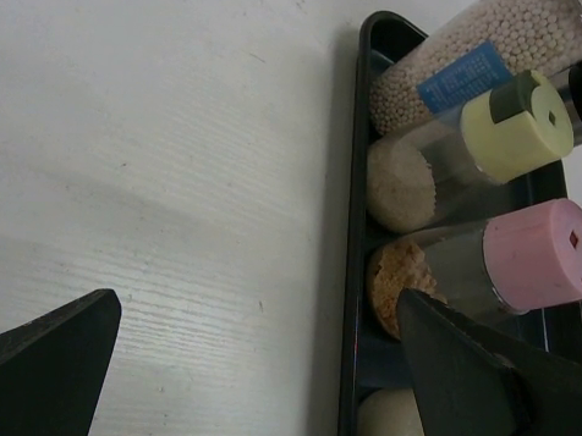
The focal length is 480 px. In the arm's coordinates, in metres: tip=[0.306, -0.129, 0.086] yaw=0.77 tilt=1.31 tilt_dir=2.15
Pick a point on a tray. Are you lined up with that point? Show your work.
Tray: pixel (351, 253)
Going straight down, the gripper lands at: (161, 337)
Gap right in the image: about 0.097 m
Gap up in the image: about 0.053 m
Image right, in the arm's axes = (cos(yaw), sin(yaw)) = (cos(0.77), sin(0.77)) = (0.718, 0.696)
Image up, in the arm's axes = (-sin(yaw), cos(yaw)) = (-0.696, 0.718)
Move = gap right * image right + gap up * image up = 0.097 * (0.718, 0.696) + 0.053 * (-0.696, 0.718) = (0.033, 0.106) m
Goal = tip + move = (0.306, -0.129) + (0.033, 0.106) = (0.339, -0.023) m
Distance to move = sqrt(0.033^2 + 0.106^2) = 0.111 m
Lined up (within 0.02 m)? 0.111 >= 0.02, so no
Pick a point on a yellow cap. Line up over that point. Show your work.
Yellow cap: pixel (519, 125)
Going straight down, the gripper lands at: (161, 337)
Gap right in the image: about 0.122 m
Gap up in the image: about 0.094 m
Image right, in the arm's axes = (cos(yaw), sin(yaw)) = (cos(0.77), sin(0.77)) = (0.718, 0.696)
Image up, in the arm's axes = (-sin(yaw), cos(yaw)) = (-0.696, 0.718)
Move = gap right * image right + gap up * image up = 0.122 * (0.718, 0.696) + 0.094 * (-0.696, 0.718) = (0.022, 0.152) m
Goal = tip + move = (0.306, -0.129) + (0.022, 0.152) = (0.328, 0.023) m
Distance to move = sqrt(0.022^2 + 0.152^2) = 0.154 m
Already lined up (within 0.02 m)? 0.154 >= 0.02, so no
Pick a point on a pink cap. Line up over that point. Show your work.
Pink cap: pixel (543, 259)
Going straight down, the gripper lands at: (161, 337)
Gap right in the image: about 0.126 m
Gap up in the image: about 0.030 m
Image right, in the arm's axes = (cos(yaw), sin(yaw)) = (cos(0.77), sin(0.77)) = (0.718, 0.696)
Image up, in the arm's axes = (-sin(yaw), cos(yaw)) = (-0.696, 0.718)
Move = gap right * image right + gap up * image up = 0.126 * (0.718, 0.696) + 0.030 * (-0.696, 0.718) = (0.070, 0.109) m
Goal = tip + move = (0.306, -0.129) + (0.070, 0.109) = (0.376, -0.020) m
Distance to move = sqrt(0.070^2 + 0.109^2) = 0.130 m
Already lined up (within 0.02 m)? 0.130 >= 0.02, so no
